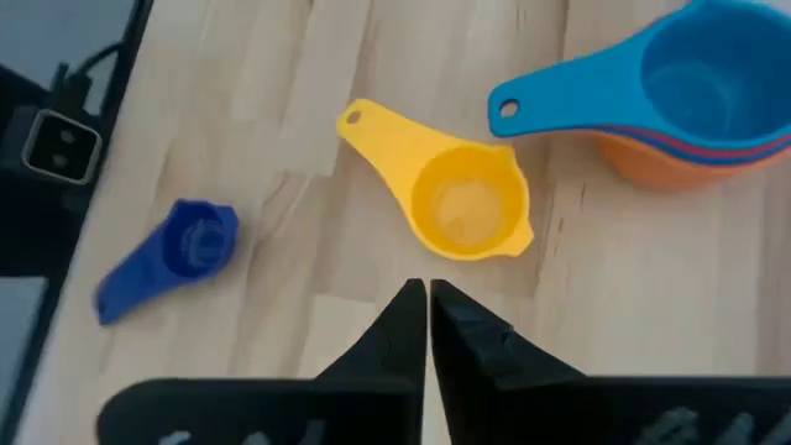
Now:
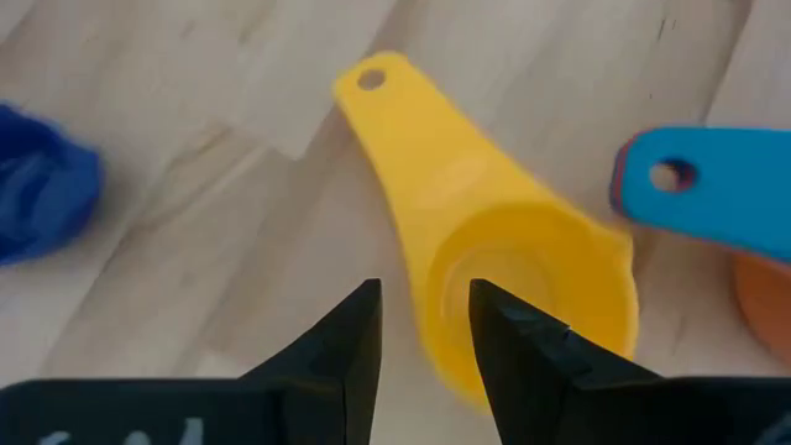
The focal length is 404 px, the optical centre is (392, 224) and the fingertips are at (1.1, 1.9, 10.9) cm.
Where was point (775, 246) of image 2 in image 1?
[575, 122]
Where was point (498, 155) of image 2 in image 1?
[429, 131]
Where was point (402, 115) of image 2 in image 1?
[374, 129]
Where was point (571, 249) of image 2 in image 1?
[486, 165]
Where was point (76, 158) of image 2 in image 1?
[222, 214]
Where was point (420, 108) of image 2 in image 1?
[382, 122]
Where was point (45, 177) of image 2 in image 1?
[209, 230]
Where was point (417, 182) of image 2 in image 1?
[391, 161]
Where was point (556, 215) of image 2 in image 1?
[467, 150]
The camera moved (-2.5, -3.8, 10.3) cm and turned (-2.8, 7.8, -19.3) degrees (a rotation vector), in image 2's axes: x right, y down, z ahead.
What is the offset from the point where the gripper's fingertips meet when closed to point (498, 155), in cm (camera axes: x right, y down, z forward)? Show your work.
In image 1: (429, 131)
Lens distortion: small
Corrected for the turn = (429, 131) rotated by (2.8, -7.8, 19.3) degrees = (407, 120)
Parallax in x = 407 - 498 = -91 px
Pixels from centre = 407 - 392 = 15 px
Depth = (focal length * move right - pixels from centre * move ahead) / parallax = (404 * (-2.5) - 15 * 10.3) / (-91) = (-1010 - 154.5) / (-91) = -1164.5 / (-91) = 12.8 cm
Right of the camera = (x - centre x) * depth / focal length = (498 - 392) * 12.8 / 404 = 3.4 cm
Down from the camera = (y - centre y) * depth / focal length = (155 - 224) * 12.8 / 404 = -2.2 cm
From the fingertips = (right, down, depth) - fingertips = (3.4, -2.2, 12.8) - (1.1, 1.9, 10.9) = (2.3, -4.1, 1.9) cm
Between the fingers? no
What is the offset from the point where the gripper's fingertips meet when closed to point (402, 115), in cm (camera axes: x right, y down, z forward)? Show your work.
In image 1: (374, 129)
Lens distortion: small
Corrected for the turn = (374, 129) rotated by (2.8, -7.8, 19.3) degrees = (355, 97)
Parallax in x = 355 - 402 = -47 px
Pixels from centre = 355 - 392 = -37 px
Depth = (focal length * move right - pixels from centre * move ahead) / parallax = (404 * (-2.5) - (-37) * 10.3) / (-47) = (-1010 - (-381.1)) / (-47) = -628.9 / (-47) = 13.4 cm
Right of the camera = (x - centre x) * depth / focal length = (402 - 392) * 13.4 / 404 = 0.3 cm
Down from the camera = (y - centre y) * depth / focal length = (115 - 224) * 13.4 / 404 = -3.6 cm
From the fingertips = (right, down, depth) - fingertips = (0.3, -3.6, 13.4) - (1.1, 1.9, 10.9) = (-0.8, -5.5, 2.5) cm
Between the fingers? no
